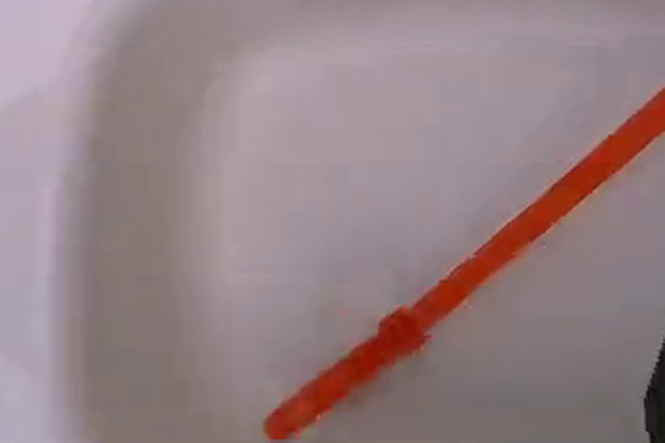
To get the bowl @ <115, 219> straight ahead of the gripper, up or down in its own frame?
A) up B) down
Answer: B) down
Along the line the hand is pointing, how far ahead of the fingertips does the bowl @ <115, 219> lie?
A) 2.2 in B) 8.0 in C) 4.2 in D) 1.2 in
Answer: C) 4.2 in
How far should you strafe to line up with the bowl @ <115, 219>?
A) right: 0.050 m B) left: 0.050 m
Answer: B) left: 0.050 m
